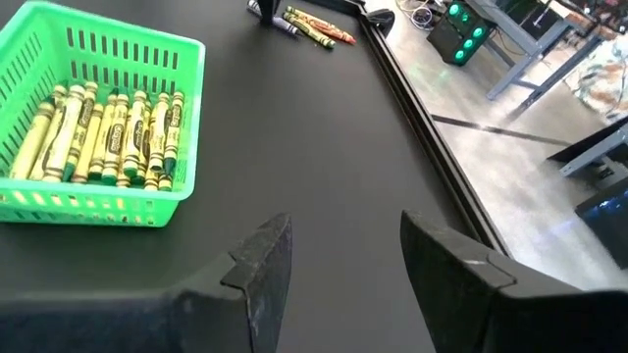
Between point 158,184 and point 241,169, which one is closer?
point 158,184

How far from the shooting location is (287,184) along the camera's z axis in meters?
0.28

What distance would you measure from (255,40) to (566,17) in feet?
9.90

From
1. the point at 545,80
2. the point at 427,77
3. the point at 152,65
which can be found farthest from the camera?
the point at 545,80

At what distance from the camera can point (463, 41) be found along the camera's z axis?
284.1 centimetres

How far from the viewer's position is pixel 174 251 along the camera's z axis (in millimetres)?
205

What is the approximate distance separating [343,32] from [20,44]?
0.41m

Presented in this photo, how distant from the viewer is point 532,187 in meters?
2.15

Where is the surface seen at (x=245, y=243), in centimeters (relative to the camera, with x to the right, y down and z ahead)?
(-1.7, 1.7, 8.1)

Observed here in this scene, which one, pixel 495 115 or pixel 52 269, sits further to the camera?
pixel 495 115

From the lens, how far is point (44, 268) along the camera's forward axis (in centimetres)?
17.2

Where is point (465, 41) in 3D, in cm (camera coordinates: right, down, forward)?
(135.2, -118.9, 282.4)

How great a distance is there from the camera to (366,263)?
255mm

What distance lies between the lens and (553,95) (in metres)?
3.54

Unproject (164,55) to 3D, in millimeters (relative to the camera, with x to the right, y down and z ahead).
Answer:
(-116, -93, 246)

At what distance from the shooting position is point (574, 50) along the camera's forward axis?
3.10 metres

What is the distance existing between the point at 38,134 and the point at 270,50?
0.27 metres

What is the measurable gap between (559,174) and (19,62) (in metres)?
3.06

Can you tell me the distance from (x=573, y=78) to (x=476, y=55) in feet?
4.28

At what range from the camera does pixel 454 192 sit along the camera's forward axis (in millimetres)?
345

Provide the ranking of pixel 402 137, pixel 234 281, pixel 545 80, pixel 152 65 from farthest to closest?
pixel 545 80 > pixel 402 137 > pixel 152 65 > pixel 234 281

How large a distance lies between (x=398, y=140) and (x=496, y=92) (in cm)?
297.8

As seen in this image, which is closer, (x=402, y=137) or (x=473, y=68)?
(x=402, y=137)
